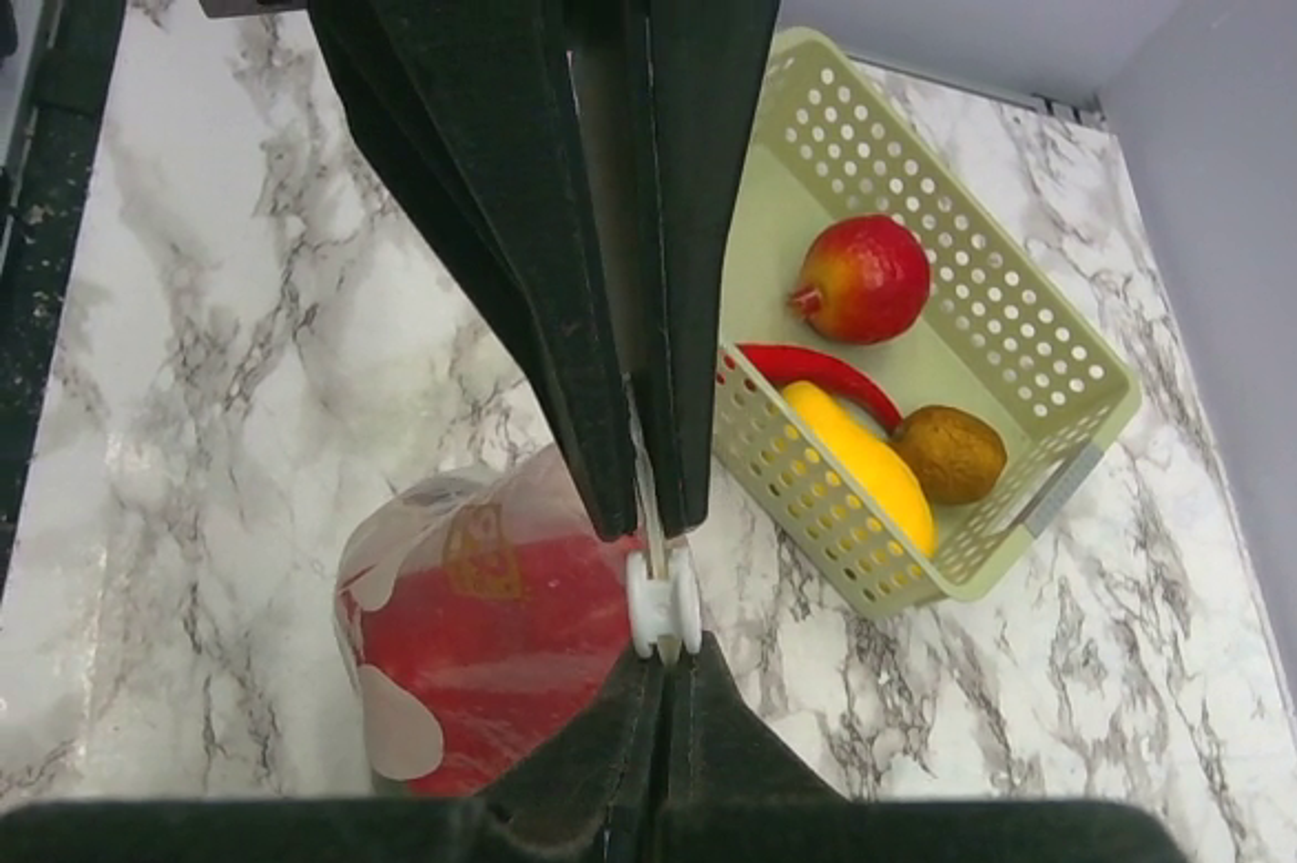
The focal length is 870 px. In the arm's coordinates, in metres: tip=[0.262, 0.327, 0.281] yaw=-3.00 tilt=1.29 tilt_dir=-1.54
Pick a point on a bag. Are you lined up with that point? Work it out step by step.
Bag: at (479, 591)
Spot straight below the gripper: (473, 800)
Gap right in the picture ≈ -0.031 m
Gap up in the picture ≈ 0.020 m
Picture right, in the arm's axes = (cos(yaw), sin(yaw)) = (cos(-3.00), sin(-3.00)) = (-0.990, -0.141)
Picture up, in the arm's axes = (-sin(yaw), cos(yaw)) = (0.141, -0.990)
Move = gap right · picture right + gap up · picture up = -0.031 · (-0.990, -0.141) + 0.020 · (0.141, -0.990) = (0.034, -0.015) m
Target = tip + move = (0.262, 0.327) + (0.034, -0.015) = (0.296, 0.312) m
Distance to move = √(0.034² + (-0.015)²) = 0.037 m
Lined up (within 0.02 m)? 0.037 ≥ 0.02, so no
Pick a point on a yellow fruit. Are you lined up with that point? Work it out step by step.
Yellow fruit: at (864, 454)
Spot straight below the gripper: (473, 800)
Gap right in the picture ≈ 0.170 m
Gap up in the picture ≈ 0.169 m
Picture right, in the arm's axes = (cos(yaw), sin(yaw)) = (cos(-3.00), sin(-3.00)) = (-0.990, -0.141)
Picture up, in the arm's axes = (-sin(yaw), cos(yaw)) = (0.141, -0.990)
Move = gap right · picture right + gap up · picture up = 0.170 · (-0.990, -0.141) + 0.169 · (0.141, -0.990) = (-0.144, -0.191) m
Target = tip + move = (0.262, 0.327) + (-0.144, -0.191) = (0.118, 0.136) m
Distance to move = √((-0.144)² + (-0.191)²) = 0.239 m
Lined up (within 0.02 m)? 0.239 ≥ 0.02, so no
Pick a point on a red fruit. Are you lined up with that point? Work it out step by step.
Red fruit: at (864, 282)
Spot straight below the gripper: (473, 800)
Gap right in the picture ≈ 0.174 m
Gap up in the picture ≈ 0.273 m
Picture right, in the arm's axes = (cos(yaw), sin(yaw)) = (cos(-3.00), sin(-3.00)) = (-0.990, -0.141)
Picture up, in the arm's axes = (-sin(yaw), cos(yaw)) = (0.141, -0.990)
Move = gap right · picture right + gap up · picture up = 0.174 · (-0.990, -0.141) + 0.273 · (0.141, -0.990) = (-0.134, -0.295) m
Target = tip + move = (0.262, 0.327) + (-0.134, -0.295) = (0.128, 0.032) m
Distance to move = √((-0.134)² + (-0.295)²) = 0.324 m
Lined up (within 0.02 m)? 0.324 ≥ 0.02, so no
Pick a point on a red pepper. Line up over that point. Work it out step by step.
Red pepper: at (784, 364)
Spot straight below the gripper: (473, 800)
Gap right in the picture ≈ 0.140 m
Gap up in the picture ≈ 0.233 m
Picture right, in the arm's axes = (cos(yaw), sin(yaw)) = (cos(-3.00), sin(-3.00)) = (-0.990, -0.141)
Picture up, in the arm's axes = (-sin(yaw), cos(yaw)) = (0.141, -0.990)
Move = gap right · picture right + gap up · picture up = 0.140 · (-0.990, -0.141) + 0.233 · (0.141, -0.990) = (-0.106, -0.250) m
Target = tip + move = (0.262, 0.327) + (-0.106, -0.250) = (0.156, 0.077) m
Distance to move = √((-0.106)² + (-0.250)²) = 0.272 m
Lined up before moving (within 0.02 m)? 0.272 ≥ 0.02, so no
